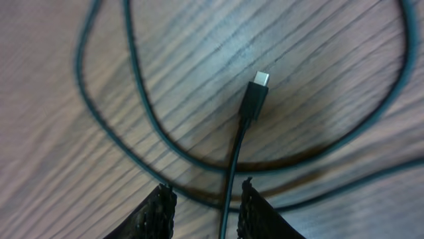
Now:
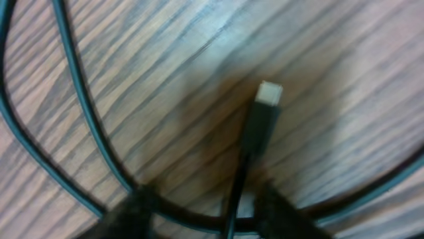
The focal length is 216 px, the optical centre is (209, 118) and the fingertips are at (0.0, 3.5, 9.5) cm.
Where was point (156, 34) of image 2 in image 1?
[187, 40]
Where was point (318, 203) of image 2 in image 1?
[291, 157]
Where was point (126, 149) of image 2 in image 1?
[164, 116]
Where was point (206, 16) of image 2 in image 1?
[220, 27]
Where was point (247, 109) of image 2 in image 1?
[247, 88]
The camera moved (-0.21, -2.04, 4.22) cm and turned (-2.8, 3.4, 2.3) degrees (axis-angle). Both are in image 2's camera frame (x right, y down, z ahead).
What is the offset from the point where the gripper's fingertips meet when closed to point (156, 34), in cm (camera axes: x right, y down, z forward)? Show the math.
Same point in image 1: (187, 40)
Lens distortion: small
Without the rotation = (187, 40) rotated by (2.8, -3.4, -2.3) degrees = (170, 28)
Shift in x = 170 - 156 = 14 px
Pixels from centre = 170 - 209 = -39 px
Depth = (focal length × move right - pixels from centre × move ahead) / shift = (216 × (-0.21) - (-39) × 4.22) / 14 = (-45.36 - (-164.58)) / 14 = 119.22 / 14 = 8.5 cm
Right of the camera = (x - centre x) × depth / focal length = (156 - 209) × 8.5 / 216 = -2.1 cm
Down from the camera = (y - centre y) × depth / focal length = (34 - 118) × 8.5 / 216 = -3.3 cm
From the fingertips = (right, down, depth) - fingertips = (-2.1, -3.3, 8.5) - (0.0, 3.5, 9.5) = (-2.1, -6.8, -1.0) cm
Would closing now pinch that exact spot? no
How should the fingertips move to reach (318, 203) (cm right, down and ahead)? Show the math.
Same point in image 1: (291, 157)
Lens distortion: small
Without the rotation = (291, 157) rotated by (2.8, -3.4, -2.3) degrees = (277, 143)
Shift in y = 143 - 203 = -60 px
Pixels from centre = 143 - 118 = 25 px
Depth = (focal length × move down - pixels from centre × move ahead) / shift = (216 × (-2.04) - 25 × 4.22) / (-60) = (-440.64 - 105.5) / (-60) = -546.14 / (-60) = 9.1 cm
Right of the camera = (x - centre x) × depth / focal length = (318 - 209) × 9.1 / 216 = 4.6 cm
Down from the camera = (y - centre y) × depth / focal length = (203 - 118) × 9.1 / 216 = 3.6 cm
From the fingertips = (right, down, depth) - fingertips = (4.6, 3.6, 9.1) - (0.0, 3.5, 9.5) = (4.6, 0.1, -0.4) cm
Would closing now pinch that exact spot? maybe
